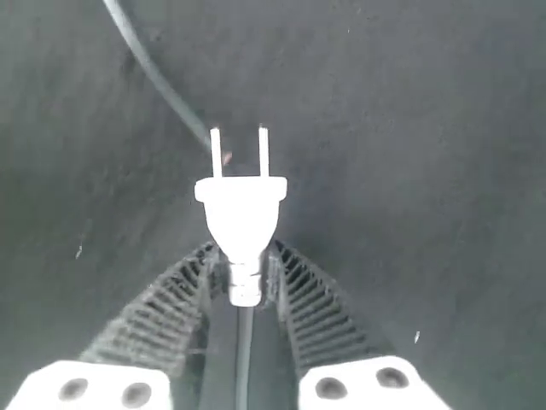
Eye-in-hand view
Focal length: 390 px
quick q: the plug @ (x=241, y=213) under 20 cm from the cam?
yep
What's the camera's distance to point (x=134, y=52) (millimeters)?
154 mm
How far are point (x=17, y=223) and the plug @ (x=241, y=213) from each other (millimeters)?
104 mm
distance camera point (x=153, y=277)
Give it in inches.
6.3 in
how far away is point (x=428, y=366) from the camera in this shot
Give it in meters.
0.164 m
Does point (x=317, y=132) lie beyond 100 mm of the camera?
yep
